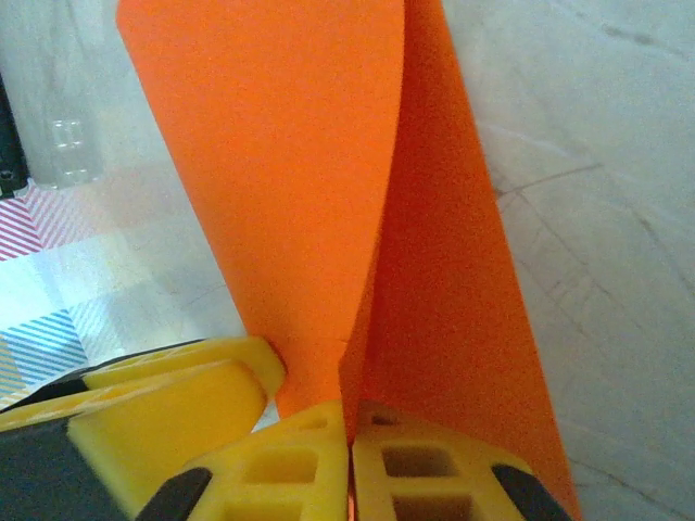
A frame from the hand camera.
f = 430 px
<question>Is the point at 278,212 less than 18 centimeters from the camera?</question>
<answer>yes</answer>
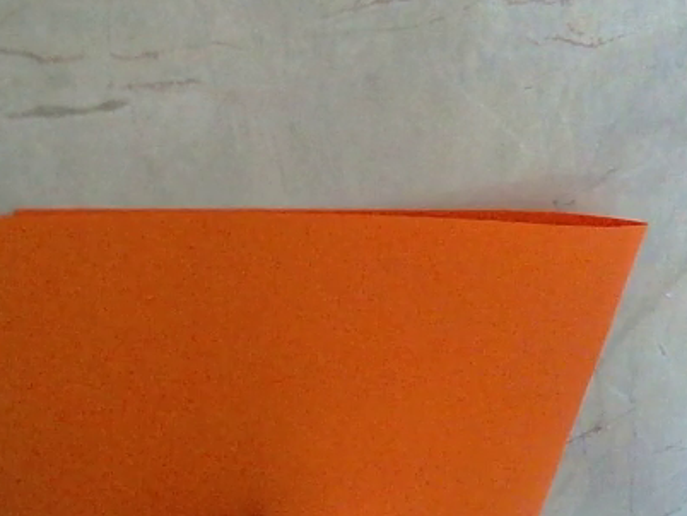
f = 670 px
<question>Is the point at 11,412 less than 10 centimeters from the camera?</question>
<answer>yes</answer>
